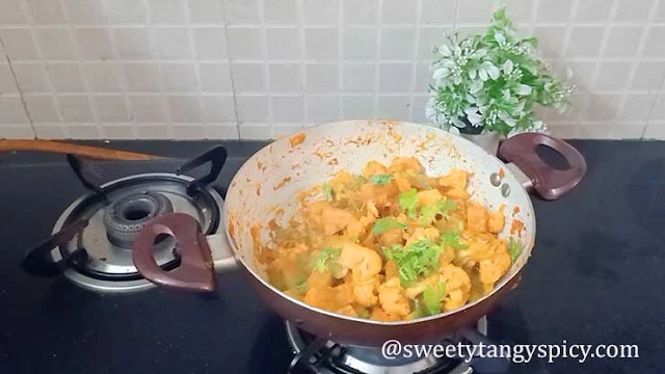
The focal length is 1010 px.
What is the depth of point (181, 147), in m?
1.099
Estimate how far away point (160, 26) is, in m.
1.010
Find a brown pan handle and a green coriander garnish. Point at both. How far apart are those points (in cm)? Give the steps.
Brown pan handle: at (539, 167), depth ≈ 89.8 cm
Green coriander garnish: at (415, 259), depth ≈ 83.8 cm
Offset across the image ≈ 13.9 cm
Depth offset = 89.8 - 83.8 = 6.0 cm
Distance = sqrt(offset across the image^2 + depth offset^2) = sqrt(13.9^2 + 6.0^2) = 15.1 cm
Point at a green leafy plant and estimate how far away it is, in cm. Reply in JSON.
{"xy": [491, 82], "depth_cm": 95.2}
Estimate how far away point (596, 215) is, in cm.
100.7
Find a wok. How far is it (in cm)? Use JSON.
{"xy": [351, 155], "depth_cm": 97.5}
